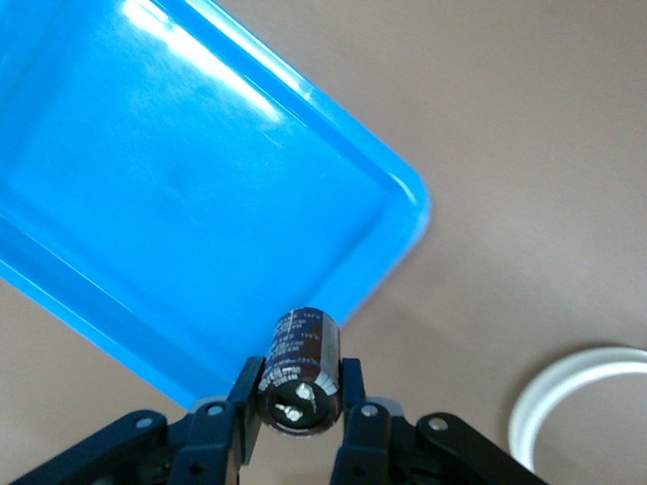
the small black cylindrical capacitor depth = 14 centimetres
length of the small black cylindrical capacitor = 5 centimetres
the small black cylindrical capacitor width estimate = 3 centimetres
